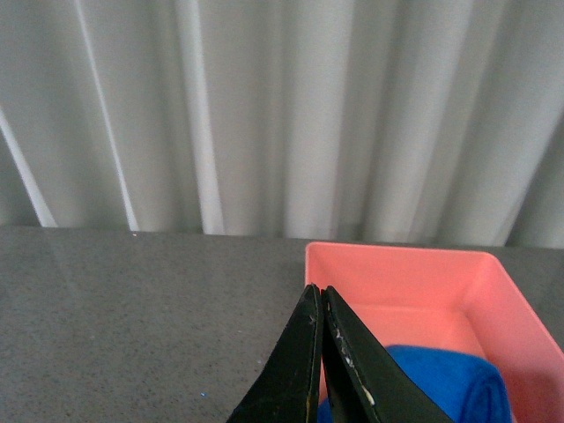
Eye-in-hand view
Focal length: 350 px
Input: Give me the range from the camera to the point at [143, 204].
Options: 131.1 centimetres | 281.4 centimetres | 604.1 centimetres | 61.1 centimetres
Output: 61.1 centimetres
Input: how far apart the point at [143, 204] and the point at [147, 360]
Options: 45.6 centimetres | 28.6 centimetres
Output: 28.6 centimetres
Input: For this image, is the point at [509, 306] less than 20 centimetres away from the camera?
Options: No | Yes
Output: No
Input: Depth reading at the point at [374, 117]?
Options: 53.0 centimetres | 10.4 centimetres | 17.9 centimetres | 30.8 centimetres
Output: 53.0 centimetres
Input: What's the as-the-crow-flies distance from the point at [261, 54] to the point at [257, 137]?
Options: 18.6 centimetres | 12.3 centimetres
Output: 12.3 centimetres
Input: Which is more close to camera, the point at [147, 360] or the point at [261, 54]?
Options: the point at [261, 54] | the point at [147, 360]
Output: the point at [147, 360]
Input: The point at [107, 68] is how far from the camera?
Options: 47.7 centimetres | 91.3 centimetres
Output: 47.7 centimetres
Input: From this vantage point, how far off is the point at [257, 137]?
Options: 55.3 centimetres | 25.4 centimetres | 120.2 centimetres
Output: 55.3 centimetres
